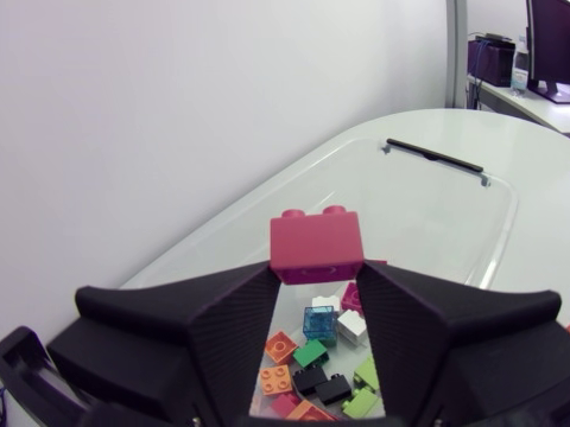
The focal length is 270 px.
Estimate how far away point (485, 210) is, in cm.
21.7
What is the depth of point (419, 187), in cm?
26.5
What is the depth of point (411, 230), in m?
0.300
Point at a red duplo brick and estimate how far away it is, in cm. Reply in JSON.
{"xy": [316, 242], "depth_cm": 9.7}
